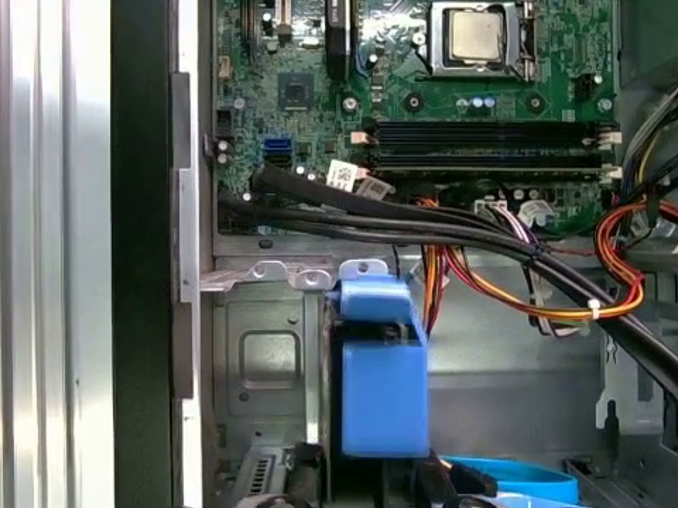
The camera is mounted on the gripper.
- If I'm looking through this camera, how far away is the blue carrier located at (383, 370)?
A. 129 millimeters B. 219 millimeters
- A.
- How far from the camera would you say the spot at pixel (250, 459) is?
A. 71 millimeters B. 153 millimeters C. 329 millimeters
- C.
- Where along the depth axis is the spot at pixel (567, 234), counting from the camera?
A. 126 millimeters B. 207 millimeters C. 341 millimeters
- C.
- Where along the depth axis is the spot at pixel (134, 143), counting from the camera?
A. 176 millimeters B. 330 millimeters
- A.
